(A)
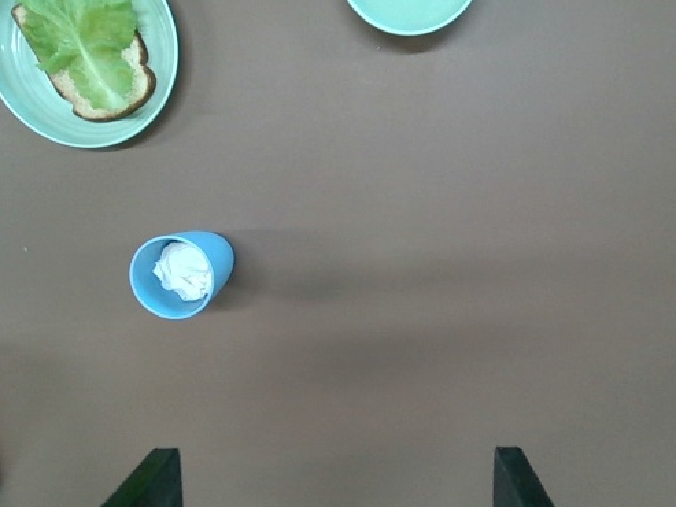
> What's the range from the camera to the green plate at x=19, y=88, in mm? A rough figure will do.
approximately 569mm
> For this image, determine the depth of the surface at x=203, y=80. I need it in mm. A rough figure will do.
approximately 561mm
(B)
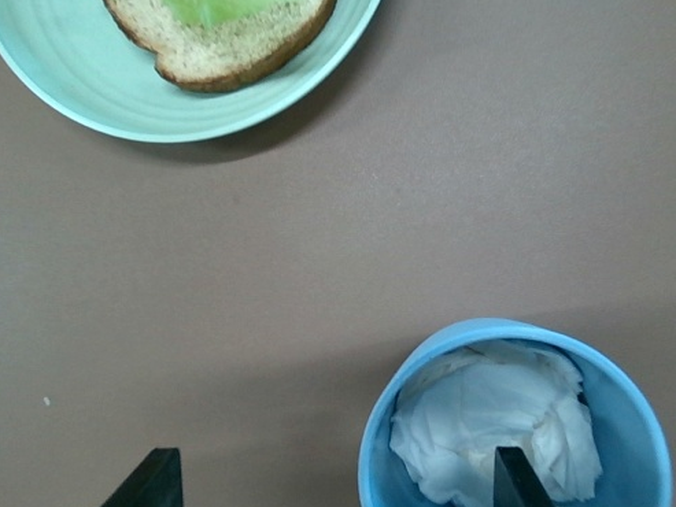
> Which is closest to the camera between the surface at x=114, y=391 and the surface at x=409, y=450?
the surface at x=409, y=450
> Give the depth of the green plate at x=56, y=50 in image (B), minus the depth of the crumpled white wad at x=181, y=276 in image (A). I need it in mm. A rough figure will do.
-285mm
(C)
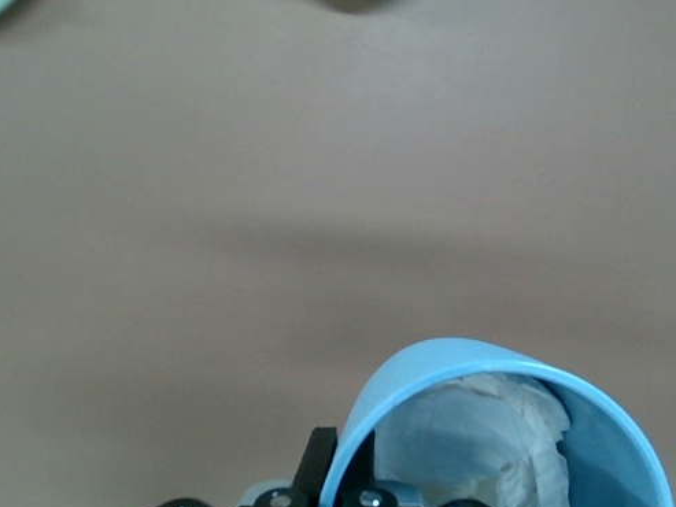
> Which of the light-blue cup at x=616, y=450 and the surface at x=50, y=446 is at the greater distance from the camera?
the surface at x=50, y=446
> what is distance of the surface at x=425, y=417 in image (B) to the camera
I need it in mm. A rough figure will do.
approximately 179mm
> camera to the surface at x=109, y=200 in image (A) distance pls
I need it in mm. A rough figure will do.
approximately 597mm
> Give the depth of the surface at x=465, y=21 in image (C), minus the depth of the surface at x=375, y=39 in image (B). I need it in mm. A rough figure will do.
198mm
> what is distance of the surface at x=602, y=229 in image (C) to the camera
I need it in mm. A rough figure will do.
approximately 478mm
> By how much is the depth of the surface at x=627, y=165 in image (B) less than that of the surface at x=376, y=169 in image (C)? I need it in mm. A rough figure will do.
251mm
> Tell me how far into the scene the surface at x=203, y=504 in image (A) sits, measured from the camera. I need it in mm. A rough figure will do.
approximately 657mm
